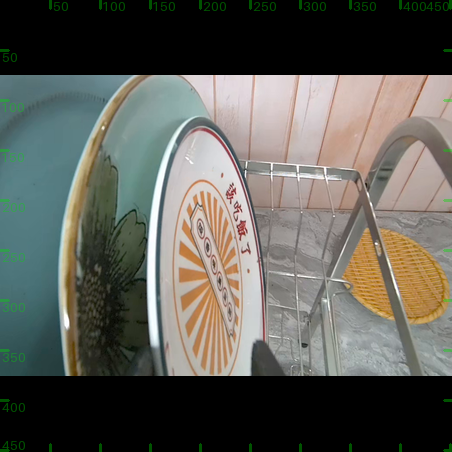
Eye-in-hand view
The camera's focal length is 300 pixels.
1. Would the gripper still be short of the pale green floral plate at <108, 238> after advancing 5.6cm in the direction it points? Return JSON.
{"result": false}
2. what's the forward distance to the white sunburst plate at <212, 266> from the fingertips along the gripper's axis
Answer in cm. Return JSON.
{"result_cm": 7.1}
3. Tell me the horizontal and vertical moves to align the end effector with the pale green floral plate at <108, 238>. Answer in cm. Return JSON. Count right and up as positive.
{"right_cm": -3.2, "up_cm": 2.6}
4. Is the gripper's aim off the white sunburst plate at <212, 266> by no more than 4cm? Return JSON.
{"result": true}
